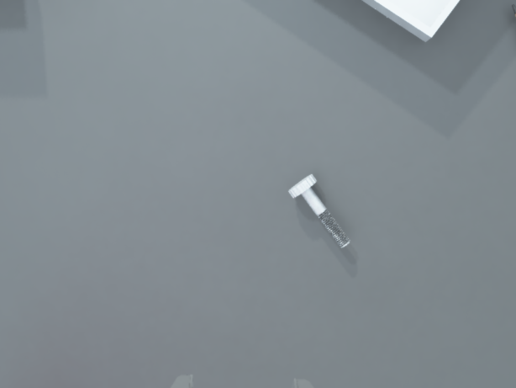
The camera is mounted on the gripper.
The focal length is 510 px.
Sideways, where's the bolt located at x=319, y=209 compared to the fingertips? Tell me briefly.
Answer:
Just about 5.8cm right.
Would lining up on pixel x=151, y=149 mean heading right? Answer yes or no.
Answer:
no
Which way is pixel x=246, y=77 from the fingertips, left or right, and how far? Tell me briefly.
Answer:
1.1cm right.
